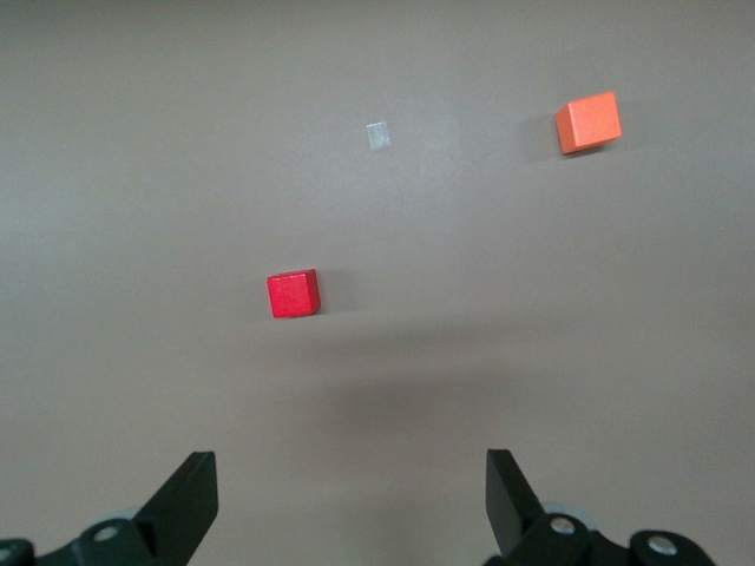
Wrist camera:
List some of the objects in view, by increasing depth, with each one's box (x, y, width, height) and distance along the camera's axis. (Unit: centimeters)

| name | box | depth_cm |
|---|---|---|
| orange cube | [556, 92, 66, 62] | 48.8 |
| red cube | [267, 269, 54, 49] | 53.0 |
| clear plastic square | [367, 121, 23, 30] | 54.5 |

